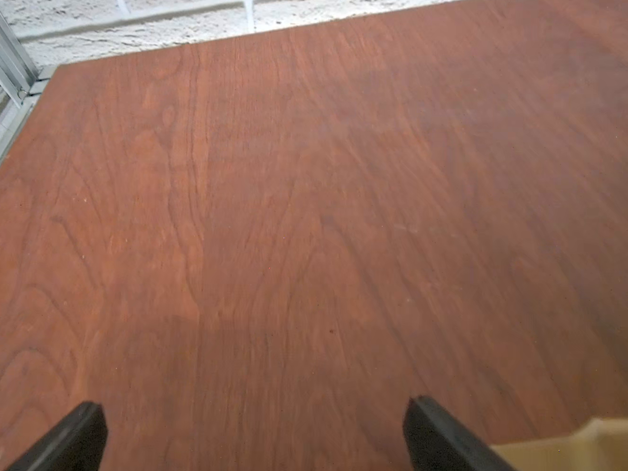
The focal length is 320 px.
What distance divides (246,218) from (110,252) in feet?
0.300

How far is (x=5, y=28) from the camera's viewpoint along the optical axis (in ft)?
0.945

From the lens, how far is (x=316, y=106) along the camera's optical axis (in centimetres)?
26.6

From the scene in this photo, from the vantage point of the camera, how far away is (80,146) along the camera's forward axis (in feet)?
0.810

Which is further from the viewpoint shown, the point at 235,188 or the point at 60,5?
the point at 60,5

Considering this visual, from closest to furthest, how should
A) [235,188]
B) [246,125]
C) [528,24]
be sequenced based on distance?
[235,188] < [246,125] < [528,24]

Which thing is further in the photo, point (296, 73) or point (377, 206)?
point (296, 73)

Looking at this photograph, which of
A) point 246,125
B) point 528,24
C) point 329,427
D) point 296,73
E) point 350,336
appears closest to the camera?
point 329,427

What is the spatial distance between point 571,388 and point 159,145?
28.1cm

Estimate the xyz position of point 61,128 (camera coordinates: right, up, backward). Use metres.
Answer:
(-0.237, 0.094, -0.260)

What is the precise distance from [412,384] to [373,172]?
0.124 metres

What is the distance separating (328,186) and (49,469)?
187 millimetres

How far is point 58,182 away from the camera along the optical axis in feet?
0.734

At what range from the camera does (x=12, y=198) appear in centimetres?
21.6

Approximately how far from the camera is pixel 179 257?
18.8cm

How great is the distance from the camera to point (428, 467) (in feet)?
0.304

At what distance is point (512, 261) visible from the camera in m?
0.189

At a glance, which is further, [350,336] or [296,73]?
[296,73]

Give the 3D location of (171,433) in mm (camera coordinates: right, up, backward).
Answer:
(-65, -84, -137)

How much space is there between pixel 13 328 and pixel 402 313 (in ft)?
0.716

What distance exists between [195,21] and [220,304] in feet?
1.073

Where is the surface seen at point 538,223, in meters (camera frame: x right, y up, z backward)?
(0.121, 0.007, -0.202)

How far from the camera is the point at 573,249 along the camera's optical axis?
0.193 metres
